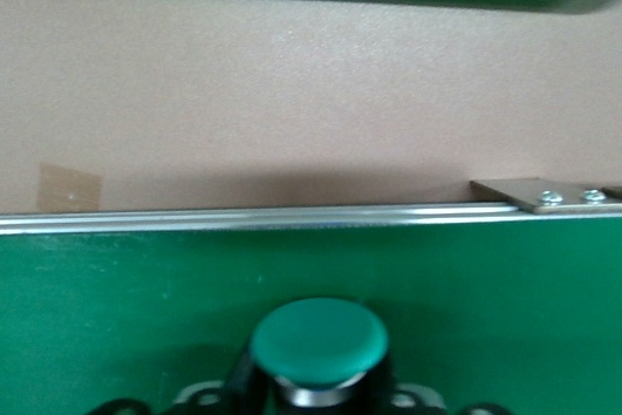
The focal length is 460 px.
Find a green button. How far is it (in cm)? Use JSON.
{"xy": [315, 342], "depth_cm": 13.1}
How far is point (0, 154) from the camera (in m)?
0.209
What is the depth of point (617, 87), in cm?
20.5
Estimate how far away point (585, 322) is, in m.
0.153
